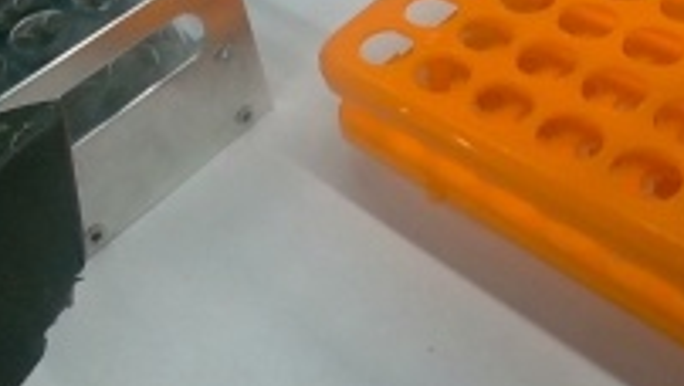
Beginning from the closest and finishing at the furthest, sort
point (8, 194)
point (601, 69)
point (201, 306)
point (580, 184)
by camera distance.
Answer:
point (8, 194)
point (580, 184)
point (601, 69)
point (201, 306)

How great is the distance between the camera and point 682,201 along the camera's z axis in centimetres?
17.9

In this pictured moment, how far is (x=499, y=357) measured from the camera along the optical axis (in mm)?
213

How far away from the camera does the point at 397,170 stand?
24.6 cm

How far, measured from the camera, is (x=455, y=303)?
227 millimetres

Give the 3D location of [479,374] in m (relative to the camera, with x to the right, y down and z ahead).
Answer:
(0.039, 0.051, 0.212)

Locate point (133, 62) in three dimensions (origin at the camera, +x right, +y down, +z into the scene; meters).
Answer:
(-0.069, -0.044, 0.244)

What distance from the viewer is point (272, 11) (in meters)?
0.332

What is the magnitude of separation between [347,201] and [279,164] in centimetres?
3.2

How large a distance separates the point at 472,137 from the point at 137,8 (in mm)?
110

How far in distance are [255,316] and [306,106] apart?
3.66 inches

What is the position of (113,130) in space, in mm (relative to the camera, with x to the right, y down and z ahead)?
(-74, -21, 240)

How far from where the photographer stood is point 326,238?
0.819 feet

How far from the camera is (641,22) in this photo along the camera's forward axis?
221mm

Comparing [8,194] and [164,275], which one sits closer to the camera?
[8,194]

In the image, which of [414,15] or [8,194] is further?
[414,15]

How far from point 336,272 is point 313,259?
0.010 metres

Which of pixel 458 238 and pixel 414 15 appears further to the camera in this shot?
pixel 414 15

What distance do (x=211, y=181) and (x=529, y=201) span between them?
0.124m

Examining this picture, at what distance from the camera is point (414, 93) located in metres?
0.217

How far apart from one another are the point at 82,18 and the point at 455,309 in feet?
0.473

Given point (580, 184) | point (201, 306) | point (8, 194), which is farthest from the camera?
point (201, 306)

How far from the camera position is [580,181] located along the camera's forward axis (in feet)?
0.617
